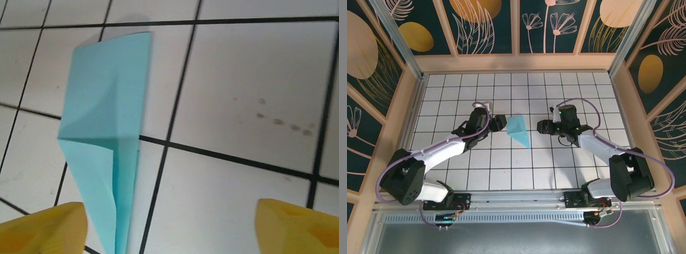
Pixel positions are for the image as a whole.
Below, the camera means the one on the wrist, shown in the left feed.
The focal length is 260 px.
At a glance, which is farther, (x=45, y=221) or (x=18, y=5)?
(x=18, y=5)

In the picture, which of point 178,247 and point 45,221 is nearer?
point 45,221

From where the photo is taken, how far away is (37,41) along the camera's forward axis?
30.1cm

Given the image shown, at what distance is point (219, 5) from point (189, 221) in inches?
6.44

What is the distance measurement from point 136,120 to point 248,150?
3.67 inches

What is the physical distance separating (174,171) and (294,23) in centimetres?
13.1

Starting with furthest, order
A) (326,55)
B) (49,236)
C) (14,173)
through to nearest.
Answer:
1. (14,173)
2. (326,55)
3. (49,236)

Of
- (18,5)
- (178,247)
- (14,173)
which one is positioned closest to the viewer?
(178,247)

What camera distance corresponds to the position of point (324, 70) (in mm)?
160

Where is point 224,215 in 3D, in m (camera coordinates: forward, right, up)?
(0.172, 0.036, -0.058)

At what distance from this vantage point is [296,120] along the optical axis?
162mm

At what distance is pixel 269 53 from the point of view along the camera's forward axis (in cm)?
17.7

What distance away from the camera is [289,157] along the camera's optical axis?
0.161 m

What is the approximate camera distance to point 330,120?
0.506 feet

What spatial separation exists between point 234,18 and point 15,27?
28.9 cm

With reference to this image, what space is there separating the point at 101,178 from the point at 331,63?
7.41 inches

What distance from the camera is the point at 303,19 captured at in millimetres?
170

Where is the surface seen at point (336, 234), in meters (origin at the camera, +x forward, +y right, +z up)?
(0.071, 0.045, -0.029)

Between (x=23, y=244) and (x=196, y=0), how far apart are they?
20.4 centimetres

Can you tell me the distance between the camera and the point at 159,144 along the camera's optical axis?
20.3 cm

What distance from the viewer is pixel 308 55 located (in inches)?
6.51

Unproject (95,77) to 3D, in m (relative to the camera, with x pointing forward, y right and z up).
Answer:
(0.246, -0.071, 0.048)
